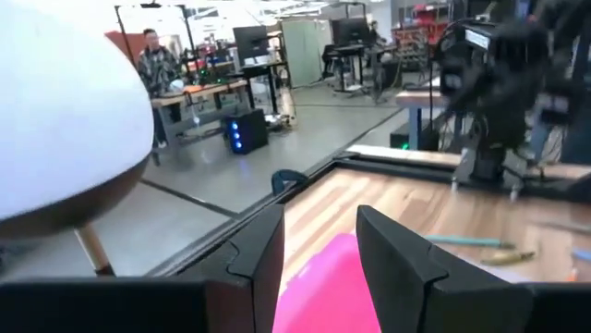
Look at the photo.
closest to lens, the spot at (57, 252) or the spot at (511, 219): the spot at (511, 219)
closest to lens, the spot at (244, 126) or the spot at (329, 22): the spot at (244, 126)
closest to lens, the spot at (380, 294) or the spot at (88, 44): the spot at (380, 294)
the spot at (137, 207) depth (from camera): 2.84 m
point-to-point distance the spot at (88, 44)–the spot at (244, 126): 3.38 m
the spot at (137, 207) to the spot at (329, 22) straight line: 4.51 m
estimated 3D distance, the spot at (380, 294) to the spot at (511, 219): 0.59 m
